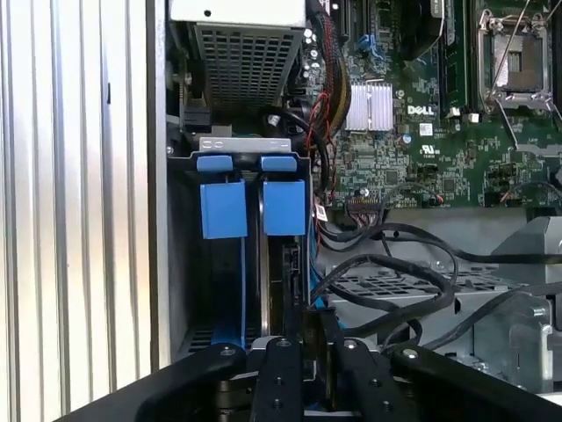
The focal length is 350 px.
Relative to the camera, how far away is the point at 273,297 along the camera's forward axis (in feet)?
0.576

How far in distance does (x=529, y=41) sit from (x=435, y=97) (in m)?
0.120

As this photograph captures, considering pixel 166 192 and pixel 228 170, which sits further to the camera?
pixel 228 170

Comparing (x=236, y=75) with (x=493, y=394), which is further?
(x=236, y=75)

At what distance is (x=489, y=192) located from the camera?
0.340 m

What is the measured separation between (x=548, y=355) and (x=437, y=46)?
276 millimetres

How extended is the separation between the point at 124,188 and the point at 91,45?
0.130 metres

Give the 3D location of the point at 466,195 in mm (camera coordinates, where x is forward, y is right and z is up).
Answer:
(337, 182, 20)

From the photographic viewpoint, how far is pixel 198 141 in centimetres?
17.9

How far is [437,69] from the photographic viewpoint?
1.085ft

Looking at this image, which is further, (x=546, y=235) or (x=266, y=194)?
(x=546, y=235)

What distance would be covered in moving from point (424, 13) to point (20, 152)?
1.138ft

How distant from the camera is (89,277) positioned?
298 millimetres

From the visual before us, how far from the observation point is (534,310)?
7.44 inches

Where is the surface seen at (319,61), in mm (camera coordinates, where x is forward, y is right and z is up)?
(312, 35, 139)

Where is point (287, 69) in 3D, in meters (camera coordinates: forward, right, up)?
(0.208, 0.004, 0.088)

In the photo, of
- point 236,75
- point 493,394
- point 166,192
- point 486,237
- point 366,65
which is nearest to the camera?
point 493,394

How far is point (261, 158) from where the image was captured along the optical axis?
0.169 m

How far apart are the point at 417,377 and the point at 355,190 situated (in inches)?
9.25

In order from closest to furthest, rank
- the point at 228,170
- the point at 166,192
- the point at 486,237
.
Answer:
the point at 166,192
the point at 228,170
the point at 486,237

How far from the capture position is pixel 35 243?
291mm

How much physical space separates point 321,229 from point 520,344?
164 millimetres

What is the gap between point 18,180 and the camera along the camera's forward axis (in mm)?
290
